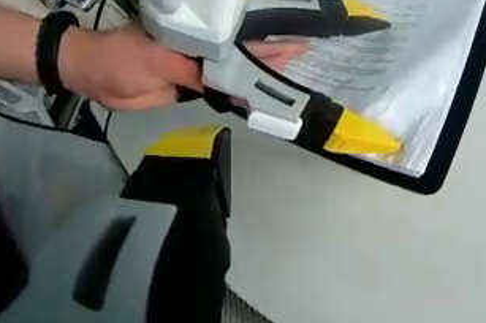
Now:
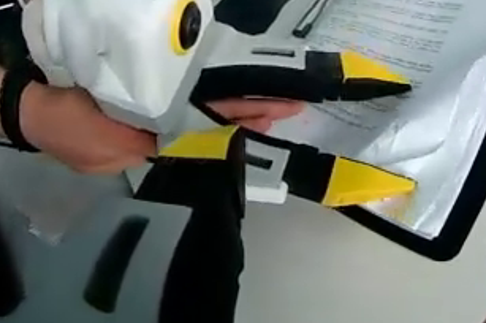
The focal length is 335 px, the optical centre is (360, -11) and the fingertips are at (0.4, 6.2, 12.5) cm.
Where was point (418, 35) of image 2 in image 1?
[395, 20]
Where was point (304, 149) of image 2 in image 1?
[318, 97]
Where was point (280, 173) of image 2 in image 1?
[299, 111]
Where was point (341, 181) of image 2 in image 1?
[343, 123]
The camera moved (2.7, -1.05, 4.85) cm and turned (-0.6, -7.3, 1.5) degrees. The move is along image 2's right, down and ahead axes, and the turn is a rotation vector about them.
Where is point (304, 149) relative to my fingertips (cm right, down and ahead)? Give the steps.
Same point in image 1: (318, 97)
Lens distortion: large, but it has little effect on this depth
With the camera's turn undone = (318, 97) rotated by (0.6, 7.3, -1.5) degrees = (364, 93)
Disparity in x = 364 − 304 = 60 px
Pixels from centre = 364 − 360 = 4 px
Depth = (focal length × move right − pixels from centre × move ahead) / disparity = (335 × 2.7 − 4 × 4.85) / 60 = (904.5 − 19.4) / 60 = 885.1 / 60 = 14.8 cm
Right of the camera ≈ -2.7 cm
Down from the camera ≈ 7.8 cm
Offset = (right, down, depth) − fingertips = (-2.7, 7.8, 14.8) − (0.4, 6.2, 12.5) = (-3.1, 1.6, 2.3) cm
Between the fingers? no
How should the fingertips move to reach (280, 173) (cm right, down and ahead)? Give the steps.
Same point in image 1: (299, 111)
Lens distortion: too large to triangulate
Estimated depth ≈ 13.8 cm
Right of the camera ≈ -3.8 cm
Down from the camera ≈ 8.7 cm
Offset = (right, down, depth) − fingertips = (-3.8, 8.7, 13.8) − (0.4, 6.2, 12.5) = (-4.2, 2.5, 1.3) cm
Between the fingers? no
